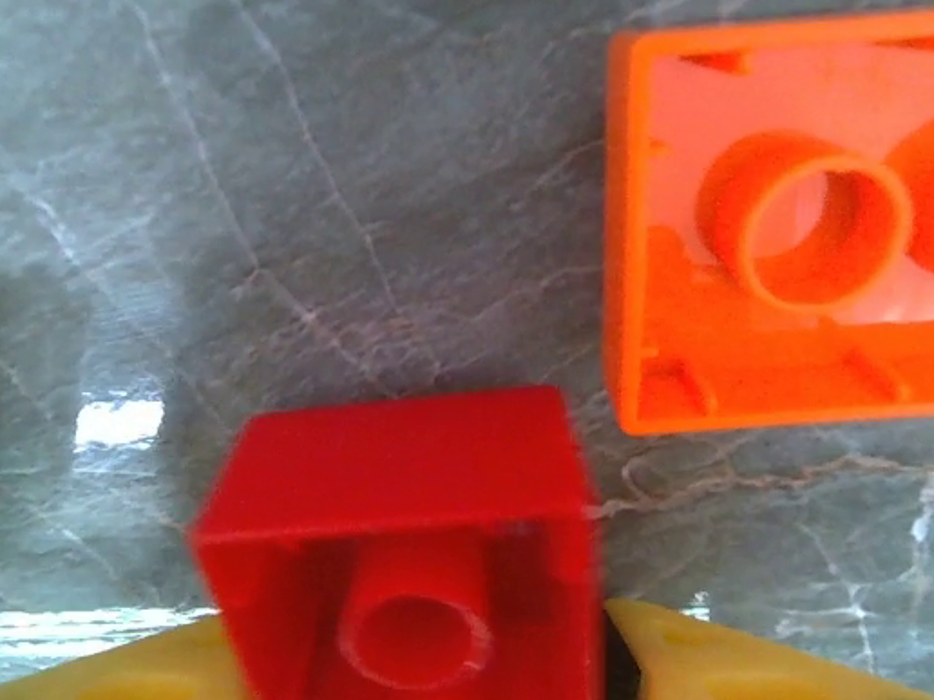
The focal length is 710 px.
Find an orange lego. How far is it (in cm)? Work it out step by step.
Location: (741, 261)
Edges: (801, 21), (828, 419)
Apparent size = √((828 − 801)² + (419 − 21)²) = 399 px
True size ≈ 3.2 cm
Depth = focal length × true size ÷ apparent size = 710 × 3.2 ÷ 399 = 5.7 cm
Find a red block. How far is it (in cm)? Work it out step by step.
Location: (395, 550)
Edges: (225, 618), (595, 593)
Apparent size = √((595 − 225)² + (618 − 593)²) = 371 px
True size ≈ 3.1 cm
Depth = focal length × true size ÷ apparent size = 710 × 3.1 ÷ 371 = 5.9 cm
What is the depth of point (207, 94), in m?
0.06
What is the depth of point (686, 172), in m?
0.06
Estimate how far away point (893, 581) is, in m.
0.09
